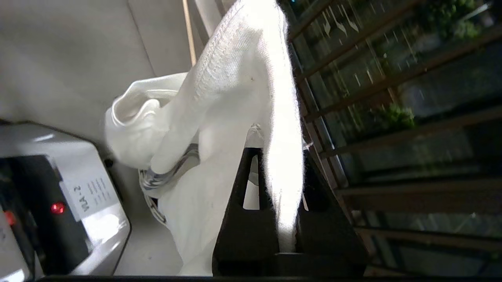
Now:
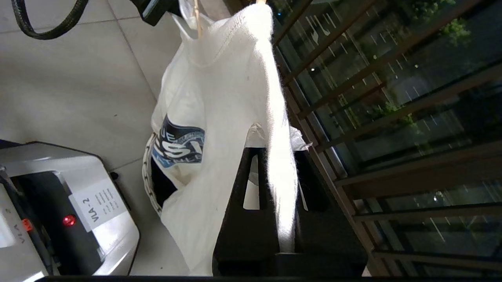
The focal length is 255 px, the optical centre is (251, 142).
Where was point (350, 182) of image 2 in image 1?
[350, 193]
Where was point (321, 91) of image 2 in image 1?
[332, 95]
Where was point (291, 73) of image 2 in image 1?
[303, 73]
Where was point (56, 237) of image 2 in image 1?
[43, 224]
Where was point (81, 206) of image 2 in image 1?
[71, 194]
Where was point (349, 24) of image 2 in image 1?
[370, 31]
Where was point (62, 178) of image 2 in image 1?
[53, 163]
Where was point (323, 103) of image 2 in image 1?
[332, 110]
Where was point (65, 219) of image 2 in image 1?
[53, 207]
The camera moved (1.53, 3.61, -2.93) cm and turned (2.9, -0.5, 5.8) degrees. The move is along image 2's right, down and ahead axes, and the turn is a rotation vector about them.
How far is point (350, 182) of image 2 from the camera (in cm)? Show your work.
In image 1: (350, 193)
Lens distortion: small
Corrected for the turn = (350, 193) rotated by (-2.9, 0.5, -5.8) degrees = (359, 196)
Parallax in y = 196 - 182 = 14 px
Pixels from centre = 196 - 142 = 54 px
Depth = (focal length × move down - pixels from centre × move ahead) / parallax = (255 × 3.61 - 54 × (-2.93)) / 14 = (920.55 - (-158.22)) / 14 = 1078.77 / 14 = 77.1 cm
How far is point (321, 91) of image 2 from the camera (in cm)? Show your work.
In image 1: (332, 95)
Lens distortion: small
Corrected for the turn = (332, 95) rotated by (-2.9, 0.5, -5.8) degrees = (329, 100)
Parallax in y = 100 - 91 = 9 px, too small to triangulate
Depth ≈ 79.5 cm
